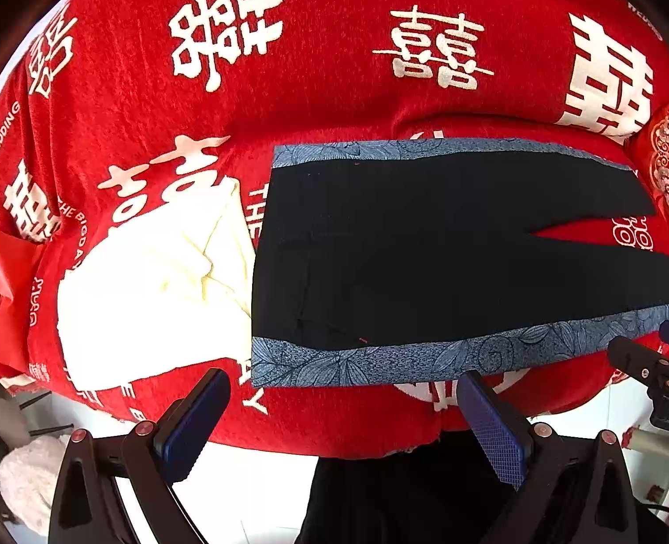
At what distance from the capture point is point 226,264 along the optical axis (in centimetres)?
37.1

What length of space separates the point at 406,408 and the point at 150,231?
1.702 feet

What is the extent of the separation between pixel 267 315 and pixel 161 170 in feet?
1.428

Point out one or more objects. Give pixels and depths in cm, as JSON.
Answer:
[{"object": "white folded cloth", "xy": [154, 295], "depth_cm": 38.6}]

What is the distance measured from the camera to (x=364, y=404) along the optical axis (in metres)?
0.311

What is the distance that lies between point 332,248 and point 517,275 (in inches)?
9.52

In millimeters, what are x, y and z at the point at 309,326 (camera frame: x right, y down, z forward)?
(-29, 63, 313)

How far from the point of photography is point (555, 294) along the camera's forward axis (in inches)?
10.43

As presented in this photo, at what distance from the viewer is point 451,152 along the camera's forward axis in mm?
380

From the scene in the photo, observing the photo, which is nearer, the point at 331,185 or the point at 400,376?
the point at 400,376

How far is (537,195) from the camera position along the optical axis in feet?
1.071

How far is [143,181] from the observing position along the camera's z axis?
0.493 meters

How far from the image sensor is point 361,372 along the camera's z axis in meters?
0.287

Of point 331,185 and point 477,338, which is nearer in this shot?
point 477,338

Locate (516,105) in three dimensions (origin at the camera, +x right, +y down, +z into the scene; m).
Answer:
(0.316, -0.303, 0.335)

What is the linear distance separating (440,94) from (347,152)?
0.190m

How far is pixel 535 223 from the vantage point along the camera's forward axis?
0.315 m
